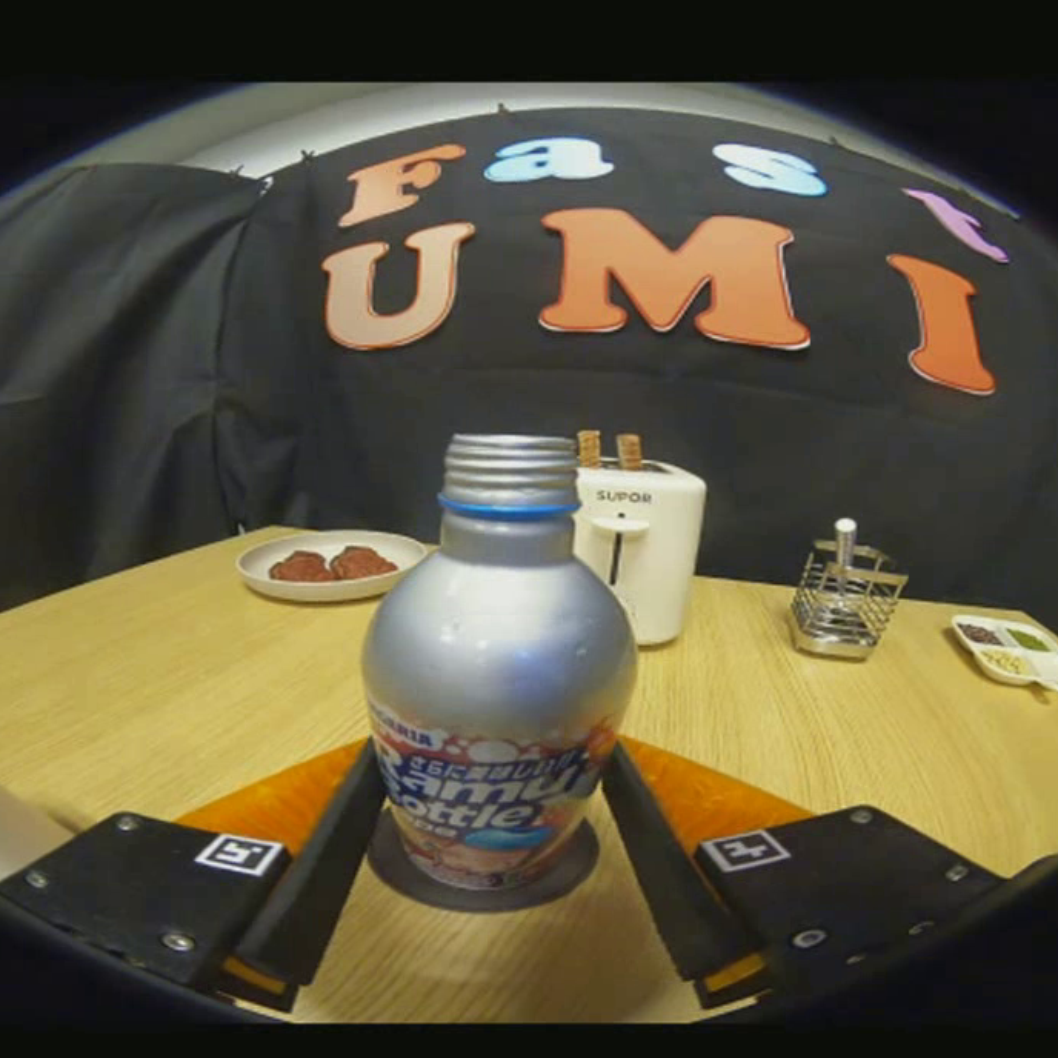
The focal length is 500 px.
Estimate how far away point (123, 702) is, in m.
0.249
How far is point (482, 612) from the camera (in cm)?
10.0
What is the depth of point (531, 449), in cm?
9.9
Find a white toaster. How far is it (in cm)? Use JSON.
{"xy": [640, 517], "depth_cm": 34.1}
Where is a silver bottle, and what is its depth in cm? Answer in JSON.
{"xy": [497, 643], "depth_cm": 9.8}
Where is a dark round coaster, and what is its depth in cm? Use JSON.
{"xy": [400, 874], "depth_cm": 15.0}
